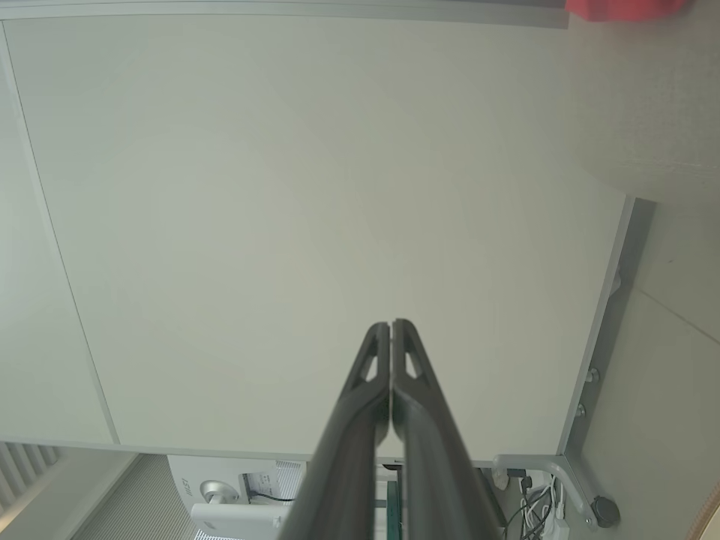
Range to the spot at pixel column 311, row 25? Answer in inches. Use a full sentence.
From the viewpoint of this photo, the spot at pixel column 311, row 25 is 24 inches away.
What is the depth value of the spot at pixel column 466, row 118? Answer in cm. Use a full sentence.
The camera is separated from the spot at pixel column 466, row 118 by 63 centimeters.
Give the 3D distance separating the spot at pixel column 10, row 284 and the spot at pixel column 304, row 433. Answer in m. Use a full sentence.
The direct distance between the spot at pixel column 10, row 284 and the spot at pixel column 304, row 433 works out to 0.71 meters.
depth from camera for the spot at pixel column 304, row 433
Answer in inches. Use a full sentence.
Looking through the camera, the spot at pixel column 304, row 433 is about 35 inches away.
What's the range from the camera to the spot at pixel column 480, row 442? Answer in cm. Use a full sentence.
The z-distance from the camera to the spot at pixel column 480, row 442 is 86 centimeters.
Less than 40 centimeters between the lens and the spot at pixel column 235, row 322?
no
